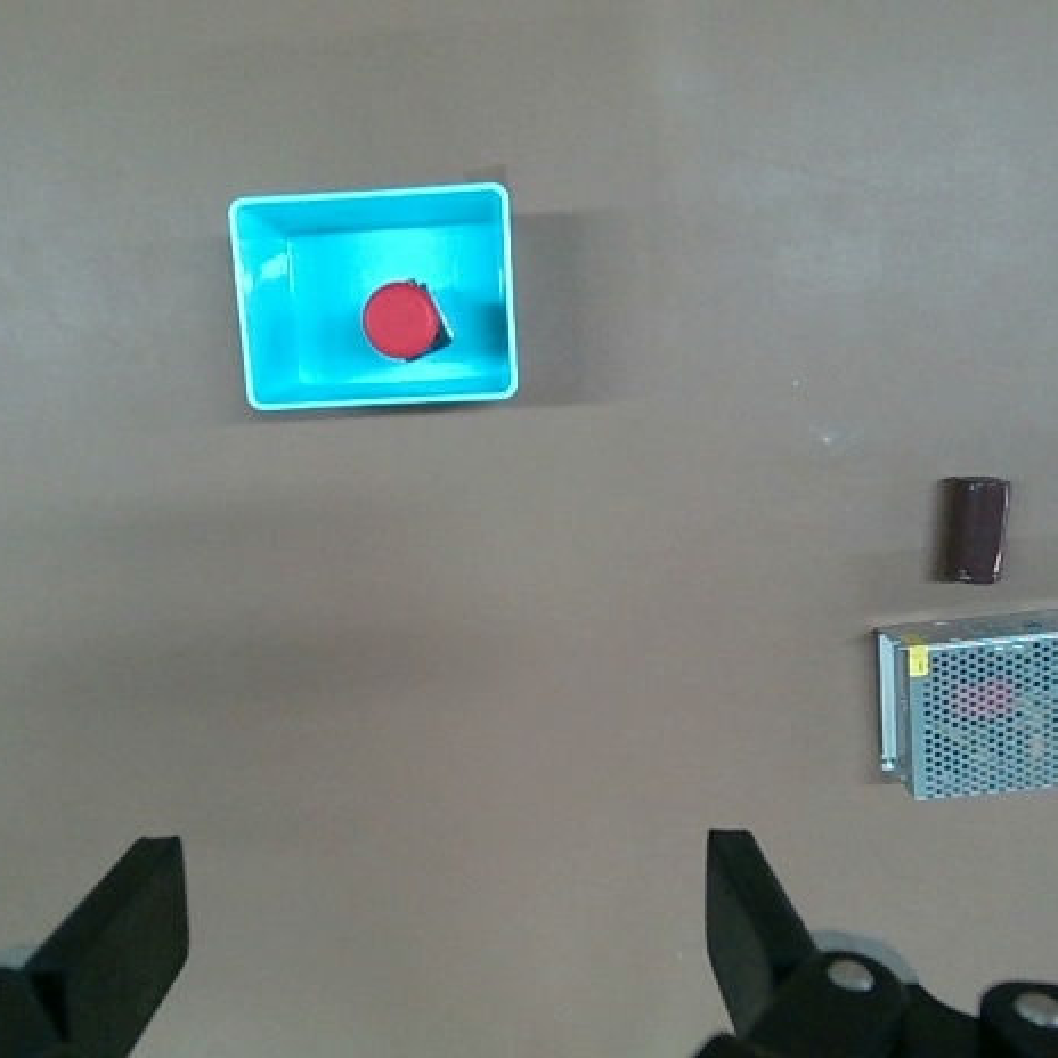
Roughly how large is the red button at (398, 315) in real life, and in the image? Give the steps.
Real size ≈ 3.8 cm
Edges: (384, 286), (418, 355)
Apparent size = √((418 - 384)² + (355 - 286)²) = 77 px
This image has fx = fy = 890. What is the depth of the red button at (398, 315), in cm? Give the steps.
Depth = focal length × real size / apparent size = 890 × 3.8 / 77 = 43.9 cm
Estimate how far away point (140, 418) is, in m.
0.543
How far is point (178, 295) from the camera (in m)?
0.528
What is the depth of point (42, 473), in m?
0.552
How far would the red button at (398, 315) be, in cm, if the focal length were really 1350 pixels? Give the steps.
Depth = focal length × real size / apparent size = 1350 × 3.8 / 77 = 66.6 cm
